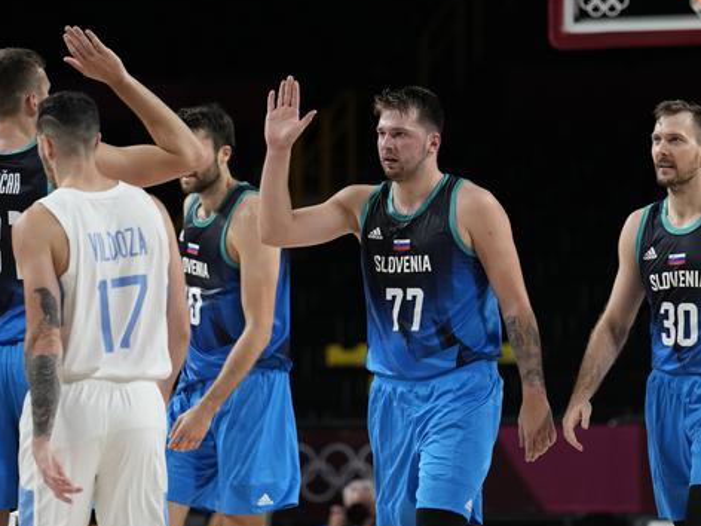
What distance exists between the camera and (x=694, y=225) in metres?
14.5

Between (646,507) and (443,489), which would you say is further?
(646,507)

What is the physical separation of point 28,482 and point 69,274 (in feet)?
2.49

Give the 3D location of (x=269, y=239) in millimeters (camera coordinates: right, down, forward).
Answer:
(-347, -99, 14422)

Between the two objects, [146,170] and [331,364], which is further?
[331,364]

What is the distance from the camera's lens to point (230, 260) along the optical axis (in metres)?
15.7

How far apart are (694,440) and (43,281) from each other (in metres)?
3.61

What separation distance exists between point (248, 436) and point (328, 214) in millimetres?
1404

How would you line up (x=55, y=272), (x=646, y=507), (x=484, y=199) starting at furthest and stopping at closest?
1. (x=646, y=507)
2. (x=484, y=199)
3. (x=55, y=272)

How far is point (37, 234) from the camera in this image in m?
11.5

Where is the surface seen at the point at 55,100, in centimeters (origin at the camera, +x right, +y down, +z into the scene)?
(-104, -57, 1189)

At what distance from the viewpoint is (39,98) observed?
13.0 m

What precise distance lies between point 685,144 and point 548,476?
12.4 metres

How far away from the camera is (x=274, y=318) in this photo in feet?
51.6

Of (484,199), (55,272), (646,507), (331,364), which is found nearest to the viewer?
(55,272)

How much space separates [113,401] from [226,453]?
3726mm

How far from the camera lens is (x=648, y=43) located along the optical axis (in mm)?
20666

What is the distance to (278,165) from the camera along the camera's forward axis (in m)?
14.1

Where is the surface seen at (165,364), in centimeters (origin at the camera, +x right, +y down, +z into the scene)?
(-66, 36, 1204)

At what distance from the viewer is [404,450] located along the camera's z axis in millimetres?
13770

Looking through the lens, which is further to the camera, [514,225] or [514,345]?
[514,225]

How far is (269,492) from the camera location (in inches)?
601

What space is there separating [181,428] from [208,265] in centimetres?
180
